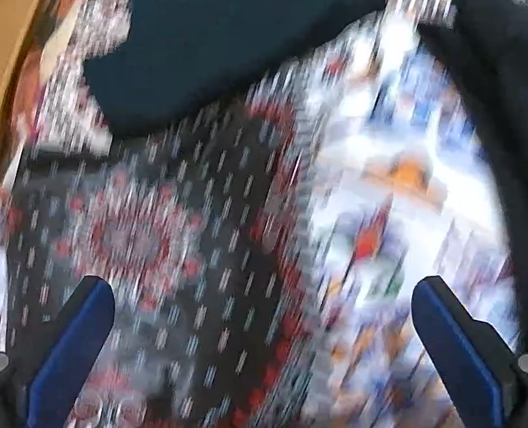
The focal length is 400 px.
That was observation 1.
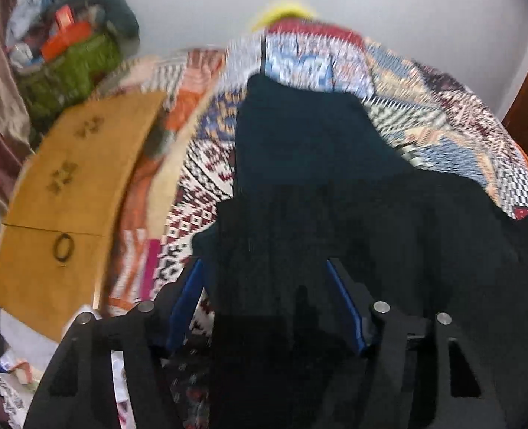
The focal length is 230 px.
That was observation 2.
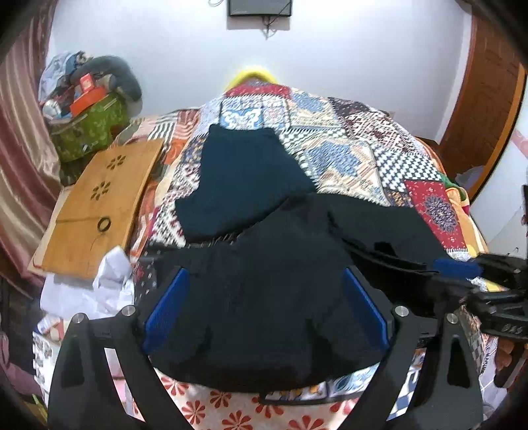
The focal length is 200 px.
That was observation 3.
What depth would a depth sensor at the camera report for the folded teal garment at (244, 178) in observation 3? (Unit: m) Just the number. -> 0.409
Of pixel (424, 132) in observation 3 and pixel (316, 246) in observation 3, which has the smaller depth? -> pixel (316, 246) in observation 3
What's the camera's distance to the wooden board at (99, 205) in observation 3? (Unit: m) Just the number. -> 0.413
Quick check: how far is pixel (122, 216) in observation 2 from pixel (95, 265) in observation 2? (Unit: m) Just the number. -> 0.092
